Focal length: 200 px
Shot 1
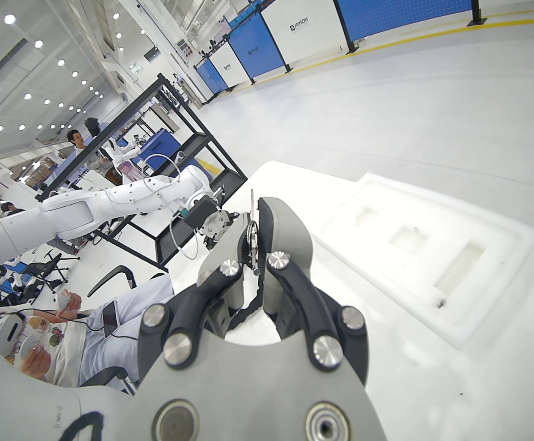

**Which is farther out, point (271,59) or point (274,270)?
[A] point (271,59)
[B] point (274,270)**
A

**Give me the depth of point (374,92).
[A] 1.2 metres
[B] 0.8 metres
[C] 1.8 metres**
C

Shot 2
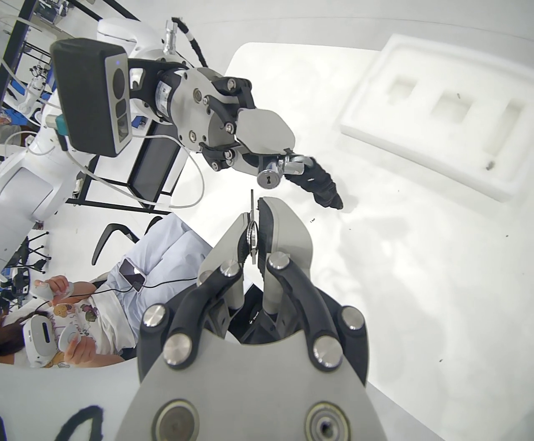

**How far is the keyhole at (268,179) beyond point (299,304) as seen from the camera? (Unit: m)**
0.1 metres

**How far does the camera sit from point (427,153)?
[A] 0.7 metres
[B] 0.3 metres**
B

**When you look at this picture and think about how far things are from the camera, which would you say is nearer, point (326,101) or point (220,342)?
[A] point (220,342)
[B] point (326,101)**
A

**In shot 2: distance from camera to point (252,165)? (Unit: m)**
0.2 metres

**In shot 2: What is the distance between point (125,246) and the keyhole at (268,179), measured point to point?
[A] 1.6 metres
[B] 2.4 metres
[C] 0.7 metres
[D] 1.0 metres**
B

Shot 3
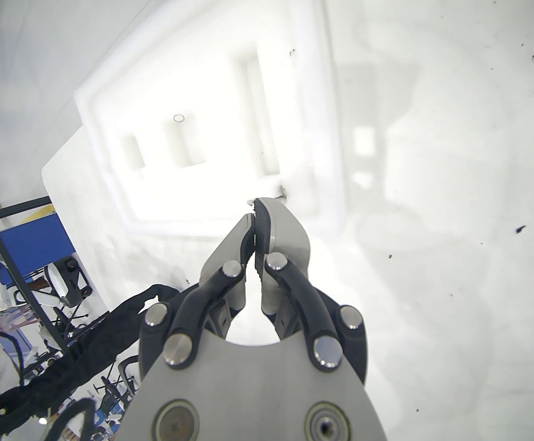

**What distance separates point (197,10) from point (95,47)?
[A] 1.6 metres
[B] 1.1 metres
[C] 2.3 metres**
A

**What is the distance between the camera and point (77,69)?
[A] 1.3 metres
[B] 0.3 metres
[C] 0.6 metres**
A

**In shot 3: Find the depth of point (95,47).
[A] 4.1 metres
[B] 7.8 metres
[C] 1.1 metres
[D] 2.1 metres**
C

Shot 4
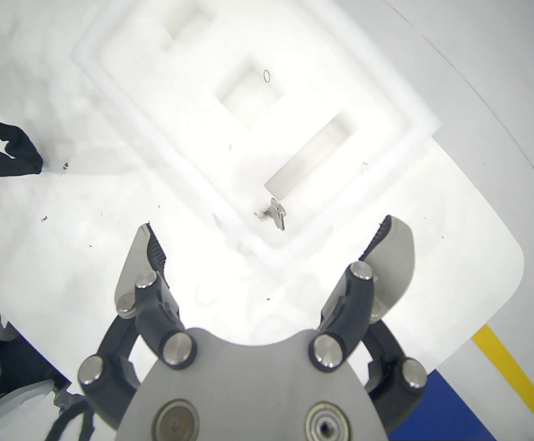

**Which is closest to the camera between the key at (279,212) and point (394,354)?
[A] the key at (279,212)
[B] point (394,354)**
B

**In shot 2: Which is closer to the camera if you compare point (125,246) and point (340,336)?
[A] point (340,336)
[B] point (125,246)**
A

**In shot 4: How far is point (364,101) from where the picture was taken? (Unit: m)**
0.2 metres

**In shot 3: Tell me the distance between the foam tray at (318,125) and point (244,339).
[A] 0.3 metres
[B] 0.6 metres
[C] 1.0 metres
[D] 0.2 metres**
A

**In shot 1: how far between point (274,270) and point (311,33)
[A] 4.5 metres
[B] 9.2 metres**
A

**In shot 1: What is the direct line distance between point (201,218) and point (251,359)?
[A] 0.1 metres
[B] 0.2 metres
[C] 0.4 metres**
C

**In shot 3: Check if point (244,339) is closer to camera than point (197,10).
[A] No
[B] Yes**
A

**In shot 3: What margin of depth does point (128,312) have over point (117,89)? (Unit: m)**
0.1 metres

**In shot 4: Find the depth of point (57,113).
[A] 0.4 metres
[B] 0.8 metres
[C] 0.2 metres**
C

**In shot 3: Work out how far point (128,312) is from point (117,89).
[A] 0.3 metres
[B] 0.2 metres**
A

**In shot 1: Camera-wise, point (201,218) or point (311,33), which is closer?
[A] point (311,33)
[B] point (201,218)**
B

